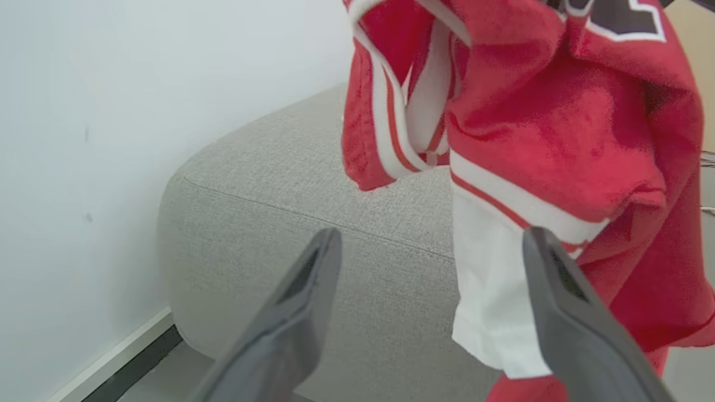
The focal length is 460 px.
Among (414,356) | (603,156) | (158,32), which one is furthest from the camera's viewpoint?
(158,32)

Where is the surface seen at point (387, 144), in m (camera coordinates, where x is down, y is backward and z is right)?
(-0.020, -0.167, 0.011)

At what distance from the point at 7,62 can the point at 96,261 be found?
0.804 ft

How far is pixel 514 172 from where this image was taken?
14.1cm

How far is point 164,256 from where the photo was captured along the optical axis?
541 millimetres

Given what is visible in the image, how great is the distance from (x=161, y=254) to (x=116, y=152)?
0.142 m

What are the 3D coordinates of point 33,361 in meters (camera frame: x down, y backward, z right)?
(0.179, -0.555, -0.360)

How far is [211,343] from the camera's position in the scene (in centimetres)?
55.5

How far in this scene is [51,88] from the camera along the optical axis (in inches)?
19.69

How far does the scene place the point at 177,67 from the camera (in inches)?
24.99

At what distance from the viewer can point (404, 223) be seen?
421 mm

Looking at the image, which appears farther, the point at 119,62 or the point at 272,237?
the point at 119,62

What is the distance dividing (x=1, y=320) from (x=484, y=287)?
1.783 ft

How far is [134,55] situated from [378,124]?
0.511 meters

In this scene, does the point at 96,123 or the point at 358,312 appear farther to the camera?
the point at 96,123

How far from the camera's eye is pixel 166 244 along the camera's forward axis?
0.534 m

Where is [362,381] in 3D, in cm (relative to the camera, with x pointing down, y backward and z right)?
(17.8, -45.8, 0.5)

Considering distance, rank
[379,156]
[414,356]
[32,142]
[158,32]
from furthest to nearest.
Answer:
[158,32], [32,142], [414,356], [379,156]

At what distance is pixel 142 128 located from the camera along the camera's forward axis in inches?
24.01

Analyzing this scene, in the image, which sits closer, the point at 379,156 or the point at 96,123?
the point at 379,156

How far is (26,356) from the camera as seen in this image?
546 mm

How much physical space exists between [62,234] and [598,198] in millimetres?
578

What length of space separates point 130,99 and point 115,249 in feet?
0.615
